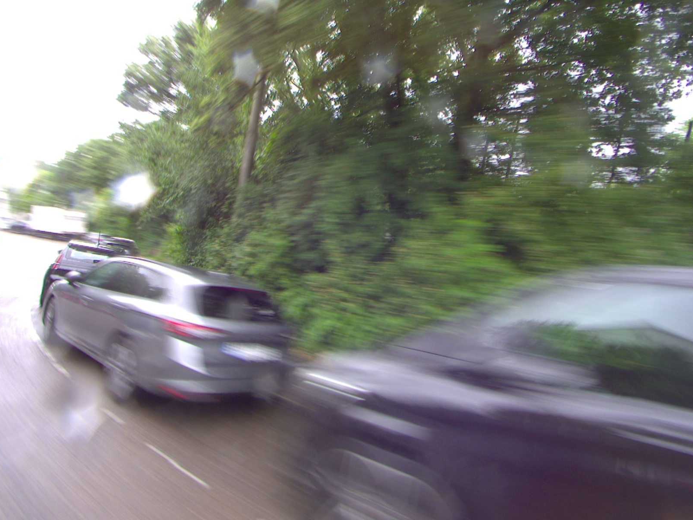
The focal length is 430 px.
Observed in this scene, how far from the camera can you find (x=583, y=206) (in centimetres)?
663

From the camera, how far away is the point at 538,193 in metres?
6.05

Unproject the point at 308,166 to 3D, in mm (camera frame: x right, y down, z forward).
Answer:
(-777, -1791, 8538)

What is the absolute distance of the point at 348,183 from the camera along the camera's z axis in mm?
8087

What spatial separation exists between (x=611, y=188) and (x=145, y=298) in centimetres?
605

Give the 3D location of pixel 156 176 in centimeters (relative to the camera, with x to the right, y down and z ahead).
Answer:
(-561, -237, 1242)

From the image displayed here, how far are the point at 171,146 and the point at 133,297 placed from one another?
26.4 feet

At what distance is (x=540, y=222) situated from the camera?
21.5 feet

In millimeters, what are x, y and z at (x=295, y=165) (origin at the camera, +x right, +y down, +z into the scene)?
(-1257, -2194, 10374)

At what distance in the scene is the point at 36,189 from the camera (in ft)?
254

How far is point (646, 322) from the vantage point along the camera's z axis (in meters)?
3.49

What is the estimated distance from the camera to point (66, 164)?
221ft

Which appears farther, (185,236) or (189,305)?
(185,236)

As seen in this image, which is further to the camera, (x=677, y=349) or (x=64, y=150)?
(x=64, y=150)

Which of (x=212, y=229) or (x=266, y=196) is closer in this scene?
(x=266, y=196)

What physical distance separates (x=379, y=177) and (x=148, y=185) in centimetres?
706

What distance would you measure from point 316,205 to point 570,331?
6.19 metres

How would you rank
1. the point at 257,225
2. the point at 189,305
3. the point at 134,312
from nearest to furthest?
the point at 189,305 → the point at 134,312 → the point at 257,225

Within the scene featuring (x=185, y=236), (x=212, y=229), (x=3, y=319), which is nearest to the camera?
(x=3, y=319)

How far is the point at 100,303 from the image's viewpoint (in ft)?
16.3

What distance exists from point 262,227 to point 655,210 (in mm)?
7793

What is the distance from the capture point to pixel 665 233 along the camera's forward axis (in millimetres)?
6081

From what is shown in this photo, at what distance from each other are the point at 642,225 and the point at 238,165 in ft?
35.8
